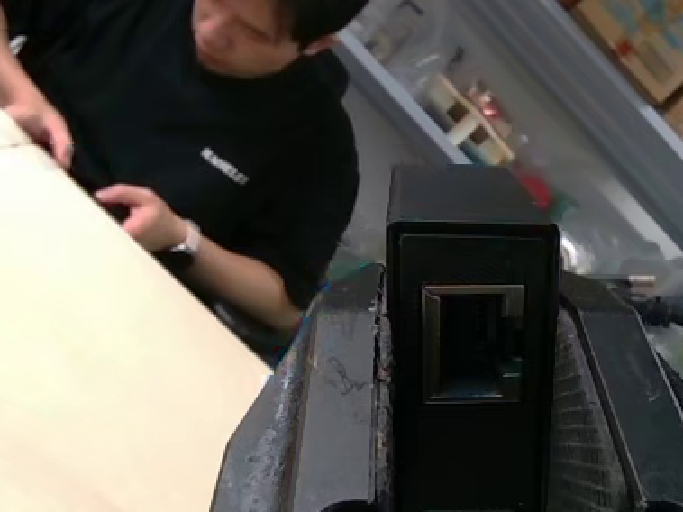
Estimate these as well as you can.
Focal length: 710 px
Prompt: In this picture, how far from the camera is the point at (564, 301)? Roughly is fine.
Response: ~8 cm.

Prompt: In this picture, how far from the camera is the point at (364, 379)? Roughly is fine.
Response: ~7 cm.

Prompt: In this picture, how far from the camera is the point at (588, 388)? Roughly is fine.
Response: ~7 cm.

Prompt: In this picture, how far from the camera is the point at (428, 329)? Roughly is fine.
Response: ~8 cm.

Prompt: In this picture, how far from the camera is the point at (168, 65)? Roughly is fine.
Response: ~95 cm.

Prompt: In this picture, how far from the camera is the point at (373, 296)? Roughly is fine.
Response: ~8 cm.

